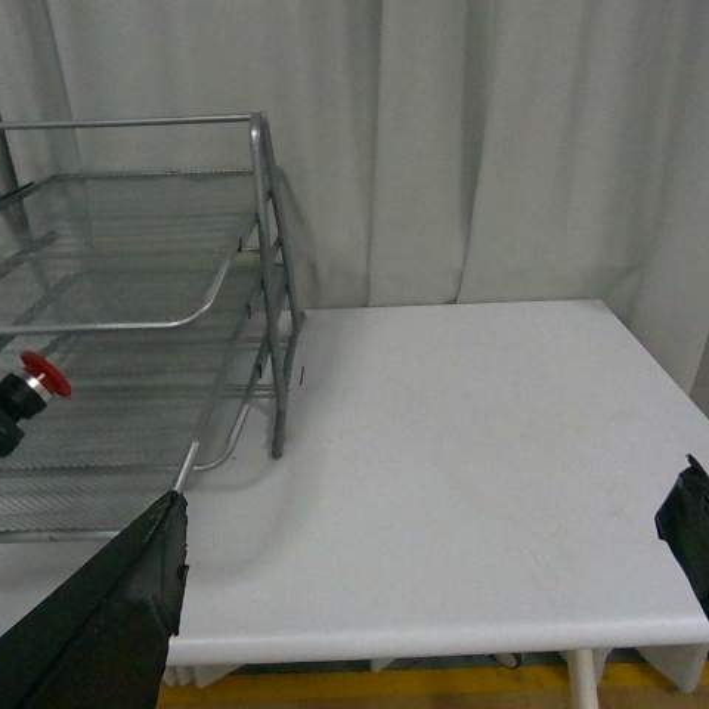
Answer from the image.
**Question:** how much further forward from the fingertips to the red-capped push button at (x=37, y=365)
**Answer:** The red-capped push button at (x=37, y=365) is 0.249 m ahead.

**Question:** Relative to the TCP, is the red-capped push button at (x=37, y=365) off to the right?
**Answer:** No

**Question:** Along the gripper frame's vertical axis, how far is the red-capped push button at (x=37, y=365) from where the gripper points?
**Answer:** In the gripper frame, the vertical correction needed to align with the red-capped push button at (x=37, y=365) is 0.121 m down.

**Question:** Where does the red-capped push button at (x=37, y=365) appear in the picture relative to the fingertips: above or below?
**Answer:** The red-capped push button at (x=37, y=365) appears above the fingertips in the picture.

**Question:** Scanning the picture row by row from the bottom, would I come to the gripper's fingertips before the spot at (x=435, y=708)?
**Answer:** No.

